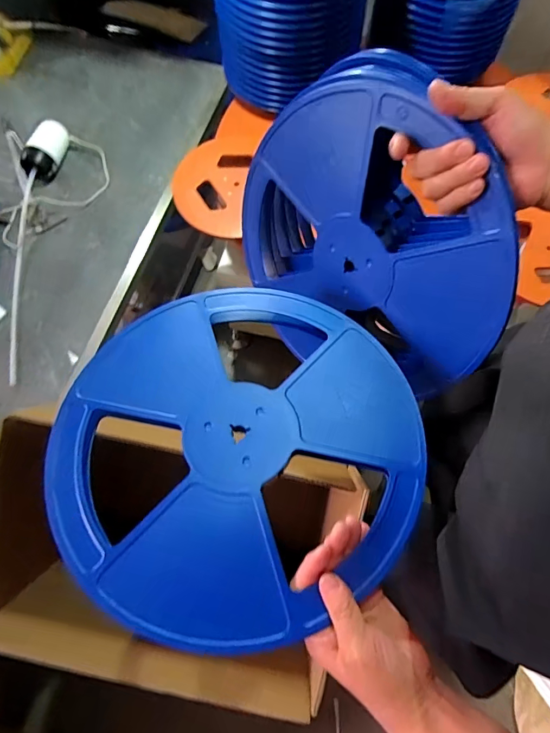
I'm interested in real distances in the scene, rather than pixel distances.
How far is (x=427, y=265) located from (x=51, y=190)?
94.8 centimetres

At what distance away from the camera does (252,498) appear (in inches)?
14.06

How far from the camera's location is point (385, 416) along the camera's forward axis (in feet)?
1.29

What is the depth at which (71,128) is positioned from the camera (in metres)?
1.06

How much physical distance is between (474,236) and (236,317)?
0.779ft

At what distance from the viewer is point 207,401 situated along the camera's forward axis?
1.316 ft

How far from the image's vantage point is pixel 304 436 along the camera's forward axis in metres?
0.38

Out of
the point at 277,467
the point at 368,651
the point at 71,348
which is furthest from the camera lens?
the point at 71,348

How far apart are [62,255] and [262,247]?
25.05 inches

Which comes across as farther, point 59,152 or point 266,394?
point 59,152

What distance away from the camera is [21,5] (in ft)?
5.20

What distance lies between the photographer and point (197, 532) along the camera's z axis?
0.35 meters

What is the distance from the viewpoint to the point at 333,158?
16.56 inches

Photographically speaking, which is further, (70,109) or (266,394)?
(70,109)

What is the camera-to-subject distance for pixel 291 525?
84.6cm

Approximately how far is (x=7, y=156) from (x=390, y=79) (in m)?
1.02

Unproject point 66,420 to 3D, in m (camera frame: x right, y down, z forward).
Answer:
(-0.186, 0.049, 0.393)

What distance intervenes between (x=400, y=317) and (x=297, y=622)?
0.29 metres

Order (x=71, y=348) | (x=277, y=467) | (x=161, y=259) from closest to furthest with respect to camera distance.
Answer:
1. (x=277, y=467)
2. (x=71, y=348)
3. (x=161, y=259)

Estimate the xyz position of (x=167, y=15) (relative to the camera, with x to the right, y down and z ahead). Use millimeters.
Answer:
(-410, -1348, 1689)

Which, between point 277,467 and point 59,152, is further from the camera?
point 59,152

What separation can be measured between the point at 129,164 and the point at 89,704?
1353mm

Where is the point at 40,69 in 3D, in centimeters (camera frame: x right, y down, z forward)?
(-59.6, -75.7, 112.7)
